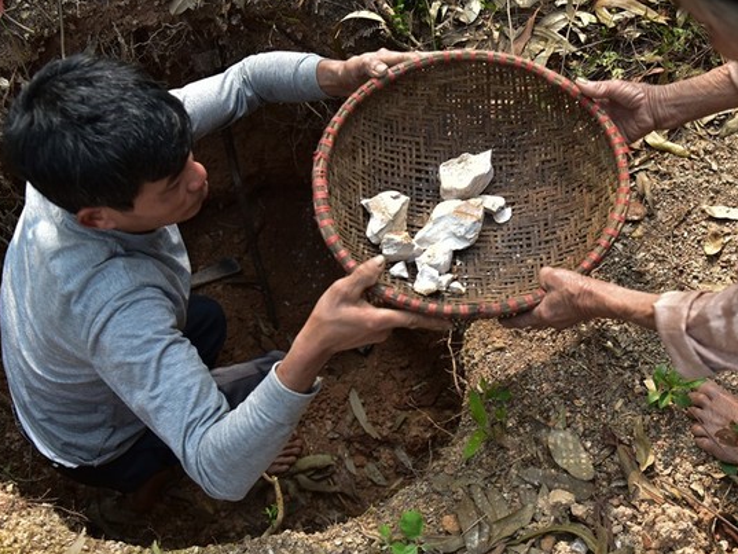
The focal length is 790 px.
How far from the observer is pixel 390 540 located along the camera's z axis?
1.97m

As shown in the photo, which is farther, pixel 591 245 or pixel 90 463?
pixel 90 463

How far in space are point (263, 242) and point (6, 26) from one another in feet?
4.01

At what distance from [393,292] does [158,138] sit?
0.62 m

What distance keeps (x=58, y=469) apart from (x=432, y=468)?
1155 mm

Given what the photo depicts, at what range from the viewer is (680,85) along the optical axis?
199cm

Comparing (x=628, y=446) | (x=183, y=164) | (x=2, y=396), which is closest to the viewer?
(x=183, y=164)

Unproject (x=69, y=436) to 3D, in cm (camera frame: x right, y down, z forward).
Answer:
(-82, 43, 225)

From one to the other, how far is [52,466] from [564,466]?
1.64 m

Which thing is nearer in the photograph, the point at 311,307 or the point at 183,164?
the point at 183,164

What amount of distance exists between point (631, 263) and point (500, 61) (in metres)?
0.70

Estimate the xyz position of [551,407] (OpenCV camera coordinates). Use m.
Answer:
(0.49, 0.35, 2.09)

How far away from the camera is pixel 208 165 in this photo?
324 cm

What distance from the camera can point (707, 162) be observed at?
2.34 meters

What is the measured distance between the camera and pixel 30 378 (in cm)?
211

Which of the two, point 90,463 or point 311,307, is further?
point 311,307

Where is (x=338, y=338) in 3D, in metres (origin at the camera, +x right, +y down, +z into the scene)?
(-0.06, 0.13, 1.69)

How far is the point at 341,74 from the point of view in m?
2.14

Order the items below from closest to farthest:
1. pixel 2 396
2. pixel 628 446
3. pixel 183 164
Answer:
pixel 183 164, pixel 628 446, pixel 2 396

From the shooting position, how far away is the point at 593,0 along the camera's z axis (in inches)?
98.5

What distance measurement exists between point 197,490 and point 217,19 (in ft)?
5.28

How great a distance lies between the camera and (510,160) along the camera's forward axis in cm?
221

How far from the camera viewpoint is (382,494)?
263cm
